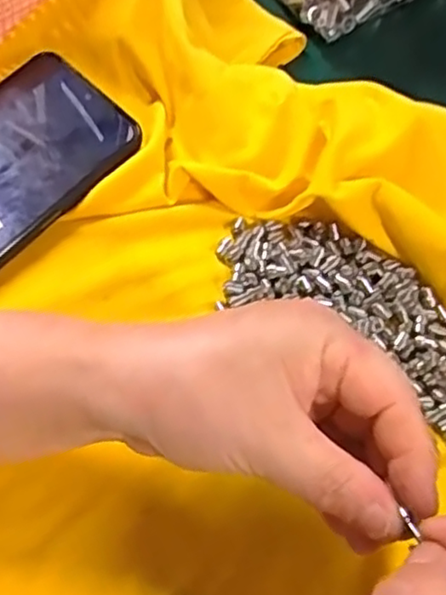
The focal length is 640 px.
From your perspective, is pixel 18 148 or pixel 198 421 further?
pixel 18 148

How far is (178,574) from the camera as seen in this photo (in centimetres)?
25.5

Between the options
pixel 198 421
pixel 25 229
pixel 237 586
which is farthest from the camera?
pixel 25 229

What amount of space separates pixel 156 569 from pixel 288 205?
0.197 meters

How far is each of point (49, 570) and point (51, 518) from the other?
0.022m

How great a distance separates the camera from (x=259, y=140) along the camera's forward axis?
0.355m

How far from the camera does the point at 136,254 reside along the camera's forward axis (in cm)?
33.9

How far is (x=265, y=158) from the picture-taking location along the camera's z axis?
35.6 cm

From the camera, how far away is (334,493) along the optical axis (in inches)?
7.95

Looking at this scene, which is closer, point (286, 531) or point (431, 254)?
point (286, 531)

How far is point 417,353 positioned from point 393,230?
2.55 inches

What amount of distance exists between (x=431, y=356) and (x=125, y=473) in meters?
0.158

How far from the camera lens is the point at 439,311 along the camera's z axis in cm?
33.8

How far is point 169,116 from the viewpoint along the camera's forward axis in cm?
38.1

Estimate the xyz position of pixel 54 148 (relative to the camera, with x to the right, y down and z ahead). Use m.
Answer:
(-0.089, -0.076, 0.343)

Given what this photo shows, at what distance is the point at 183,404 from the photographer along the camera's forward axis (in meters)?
0.205

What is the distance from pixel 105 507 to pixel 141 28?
0.257 metres

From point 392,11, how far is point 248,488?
1.097 feet

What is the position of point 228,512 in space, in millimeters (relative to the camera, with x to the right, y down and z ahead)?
(3, 96, 275)

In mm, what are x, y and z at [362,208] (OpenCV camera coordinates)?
(68, -42, 339)

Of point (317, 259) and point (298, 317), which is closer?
point (298, 317)

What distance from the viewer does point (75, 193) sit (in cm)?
33.8

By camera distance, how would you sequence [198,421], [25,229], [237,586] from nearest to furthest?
1. [198,421]
2. [237,586]
3. [25,229]
